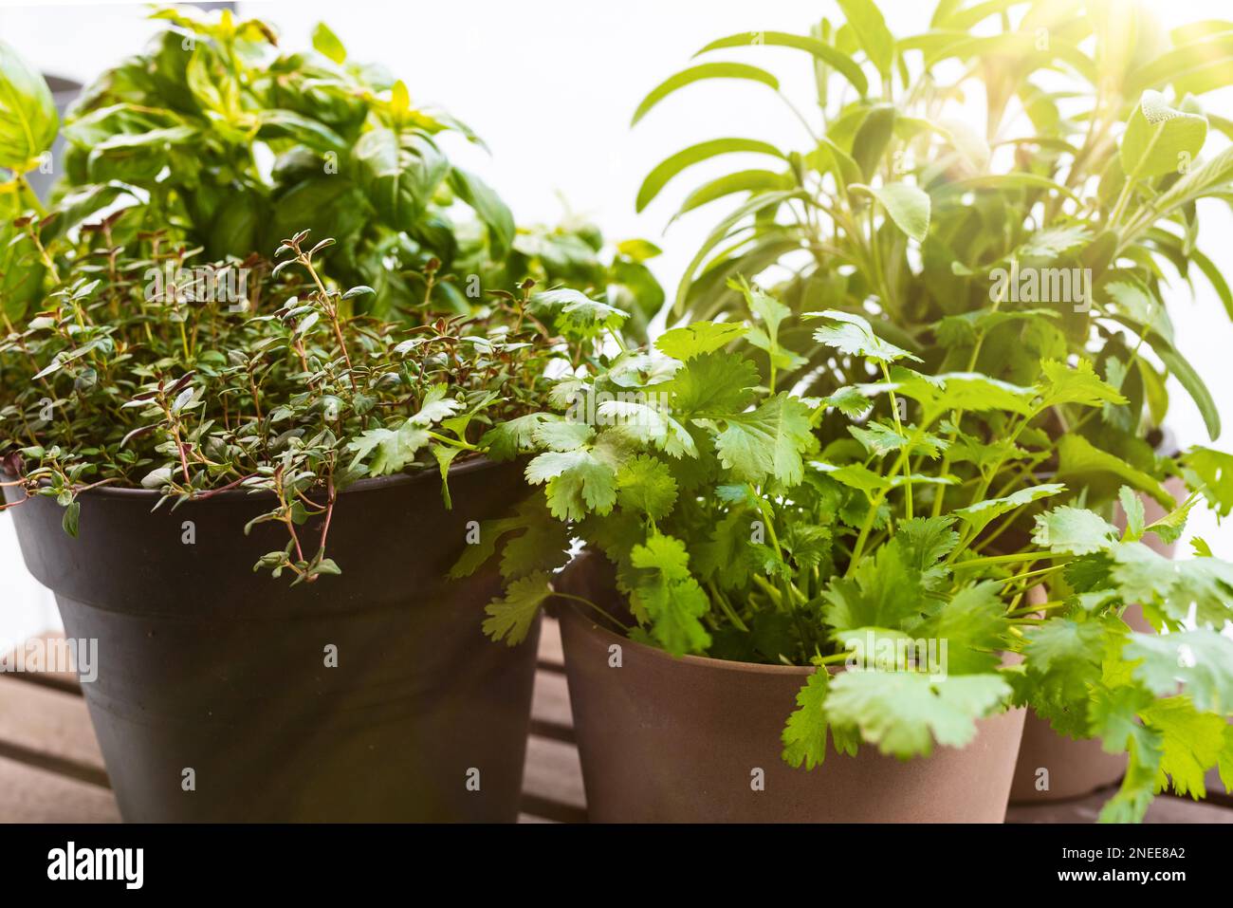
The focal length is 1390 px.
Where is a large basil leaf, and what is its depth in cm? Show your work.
Pixel: (398, 174)
Opposite edges: (383, 128), (414, 227)
Apparent size = sqrt((414 - 383)^2 + (227 - 128)^2) = 104 px
Real size: about 4.5 cm
Depth = focal length * real size / apparent size = 1390 * 4.5 / 104 = 60.1 cm
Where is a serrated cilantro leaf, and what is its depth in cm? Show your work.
Pixel: (912, 709)
Opposite edges: (826, 709), (1002, 706)
Apparent size = sqrt((1002 - 826)^2 + (709 - 706)^2) = 176 px
Real size: about 4.9 cm
Depth = focal length * real size / apparent size = 1390 * 4.9 / 176 = 38.7 cm
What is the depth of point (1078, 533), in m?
0.456
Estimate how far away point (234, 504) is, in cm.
50.4
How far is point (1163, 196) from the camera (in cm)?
59.1
